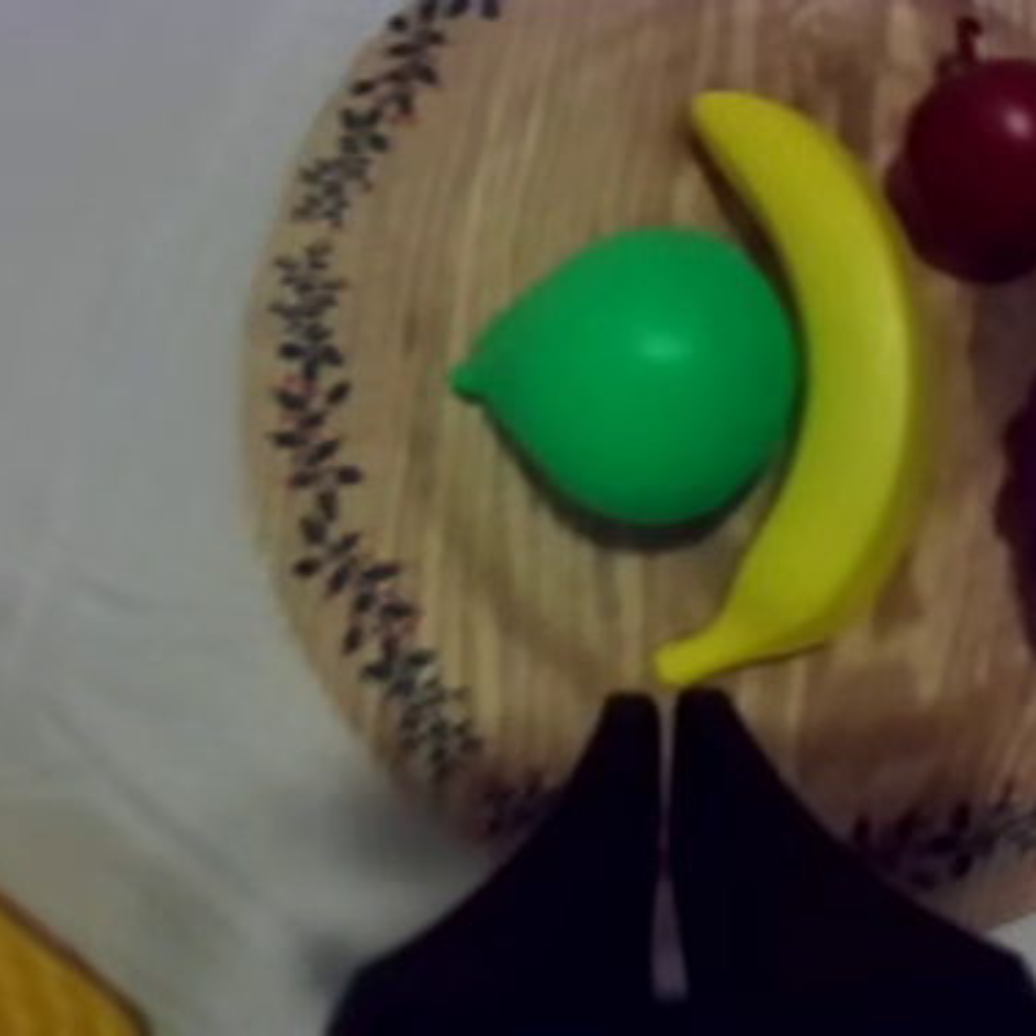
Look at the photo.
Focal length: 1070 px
Which is nearer to the camera, would you say: the wooden board at (497,144) or the red fruit at (990,177)? The red fruit
For a 3 centimeters opening, is the pear at (632,376) narrow enough? True or false? False
Q: distance between the wooden board at (497,144) and the banana at (836,530)? 15.5 centimeters
For this image, determine the depth of the banana at (836,530). 25.1 centimeters
